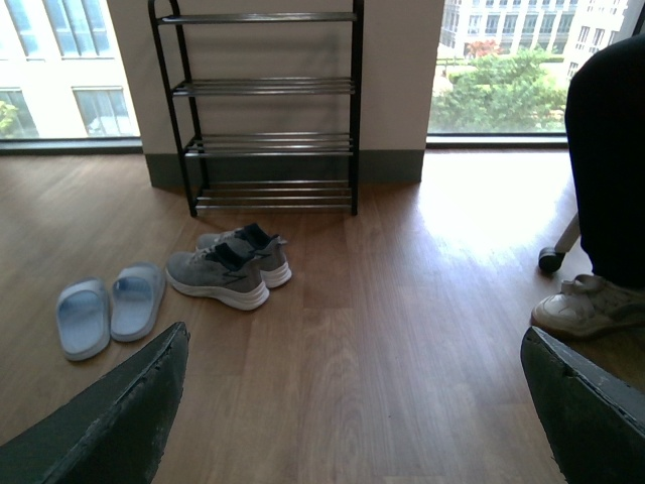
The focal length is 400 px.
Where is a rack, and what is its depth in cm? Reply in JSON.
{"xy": [207, 196], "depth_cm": 131.0}
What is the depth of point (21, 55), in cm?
150.6
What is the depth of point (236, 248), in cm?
85.9
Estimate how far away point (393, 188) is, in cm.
140.0
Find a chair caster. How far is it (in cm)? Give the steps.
Position in the image: (549, 262)
Edge pixels: (545, 272), (554, 249)
Span in the image = √((554 - 545)² + (272 - 249)²) = 25 px
Physical span ≈ 6.2 cm
Depth = focal length · physical span / span in the image = 400 · 6.2 / 25 = 99.2 cm
